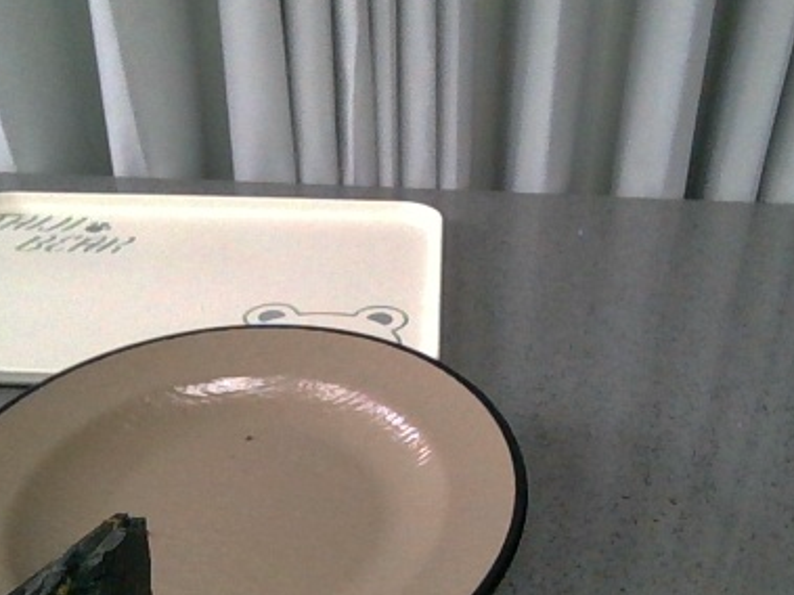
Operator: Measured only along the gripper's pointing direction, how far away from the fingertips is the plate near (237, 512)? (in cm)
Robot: Still 17.9 centimetres.
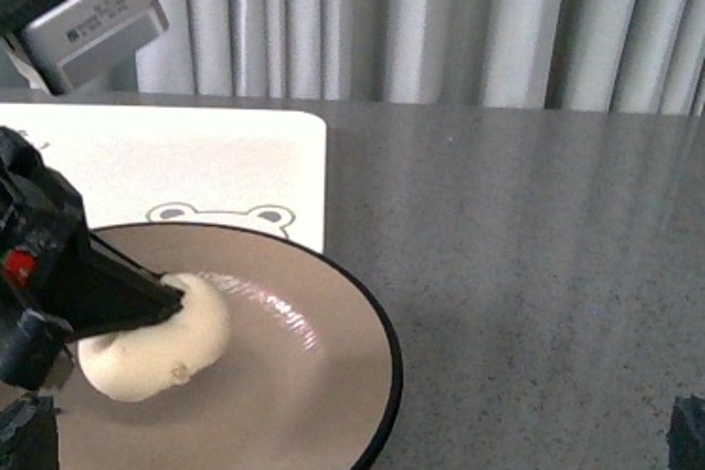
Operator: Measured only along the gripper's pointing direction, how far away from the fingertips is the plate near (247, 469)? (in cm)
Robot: Still 13.3 centimetres.
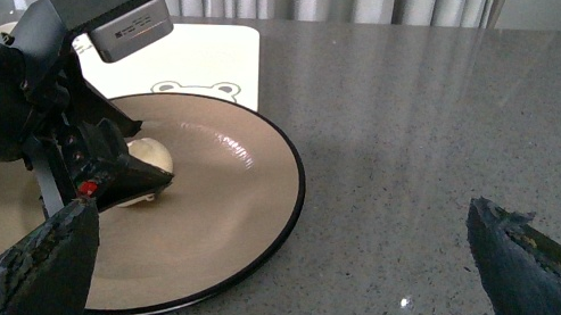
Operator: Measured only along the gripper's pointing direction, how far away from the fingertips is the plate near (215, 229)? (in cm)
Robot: Still 14.3 centimetres.
